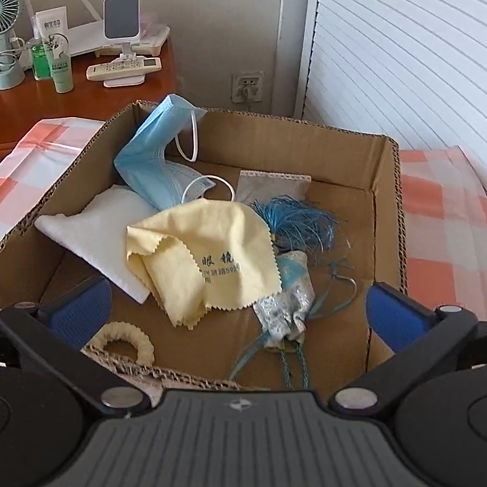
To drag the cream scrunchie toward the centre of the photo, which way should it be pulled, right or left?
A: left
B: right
B
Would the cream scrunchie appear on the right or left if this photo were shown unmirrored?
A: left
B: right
A
